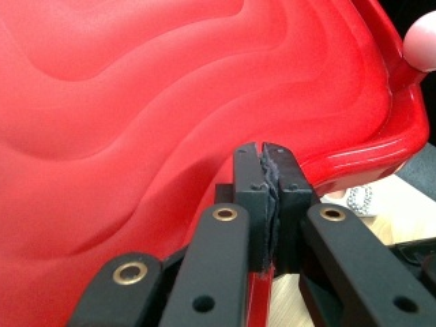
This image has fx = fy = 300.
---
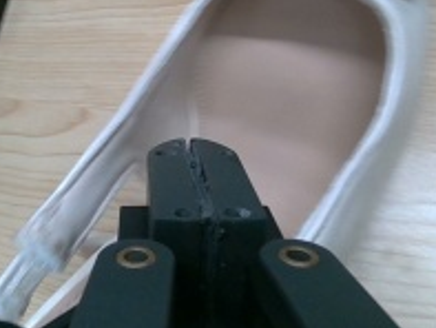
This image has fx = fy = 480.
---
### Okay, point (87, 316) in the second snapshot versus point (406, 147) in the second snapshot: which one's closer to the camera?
point (87, 316) in the second snapshot

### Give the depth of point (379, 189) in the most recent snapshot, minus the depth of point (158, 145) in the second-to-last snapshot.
4.8 centimetres

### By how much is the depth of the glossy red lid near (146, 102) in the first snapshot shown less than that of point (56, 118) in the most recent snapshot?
7.3 centimetres

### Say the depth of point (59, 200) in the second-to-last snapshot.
9.5 centimetres

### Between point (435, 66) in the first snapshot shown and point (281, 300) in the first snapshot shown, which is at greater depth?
point (281, 300) in the first snapshot shown

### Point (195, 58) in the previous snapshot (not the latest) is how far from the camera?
13.5 centimetres

